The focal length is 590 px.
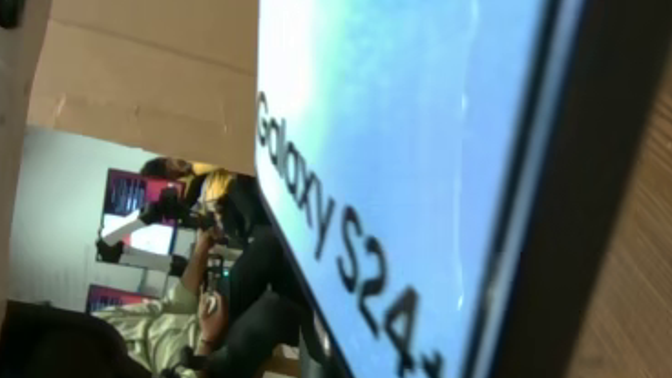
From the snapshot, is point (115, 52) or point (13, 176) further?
point (115, 52)

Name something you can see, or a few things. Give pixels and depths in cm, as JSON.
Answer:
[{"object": "phone", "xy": [420, 119], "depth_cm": 4.5}]

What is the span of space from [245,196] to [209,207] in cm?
22.4

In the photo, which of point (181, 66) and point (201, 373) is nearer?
point (181, 66)

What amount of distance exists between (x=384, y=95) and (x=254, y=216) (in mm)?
3468

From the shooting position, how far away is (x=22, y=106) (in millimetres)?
219

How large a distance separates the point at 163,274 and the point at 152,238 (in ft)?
0.658

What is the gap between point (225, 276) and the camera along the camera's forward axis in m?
2.060

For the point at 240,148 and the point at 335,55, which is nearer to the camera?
the point at 335,55

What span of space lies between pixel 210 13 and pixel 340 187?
735 millimetres

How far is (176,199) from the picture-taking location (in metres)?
2.982

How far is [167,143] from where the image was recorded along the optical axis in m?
0.821

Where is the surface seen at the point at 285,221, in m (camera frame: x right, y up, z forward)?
(-0.007, -0.005, 0.085)

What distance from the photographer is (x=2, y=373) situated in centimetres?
26.7

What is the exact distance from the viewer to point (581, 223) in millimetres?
35

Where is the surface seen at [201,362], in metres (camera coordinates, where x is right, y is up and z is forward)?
(-0.429, -0.557, 1.870)

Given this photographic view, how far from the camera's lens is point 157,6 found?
734 mm

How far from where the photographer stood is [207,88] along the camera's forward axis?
0.792m
